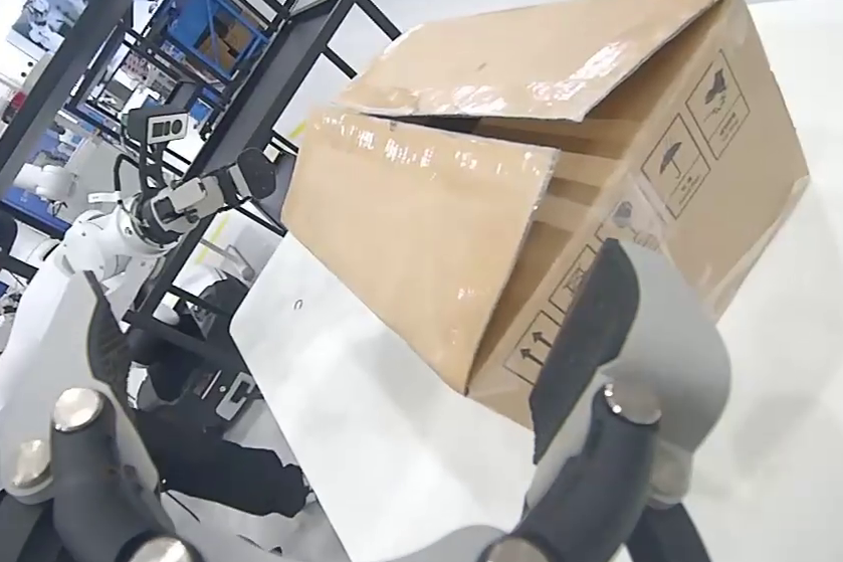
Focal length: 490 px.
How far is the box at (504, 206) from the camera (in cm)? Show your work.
True size ≈ 27.2 cm
Opposite edges: (355, 293), (765, 55)
Apparent size = √((765 − 355)² + (293 − 55)²) = 474 px
Distance from the camera = focal length × true size ÷ apparent size = 490 × 27.2 ÷ 474 = 28.1 cm
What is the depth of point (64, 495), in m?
0.07
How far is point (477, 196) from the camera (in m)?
0.26
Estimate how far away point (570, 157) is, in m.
0.26
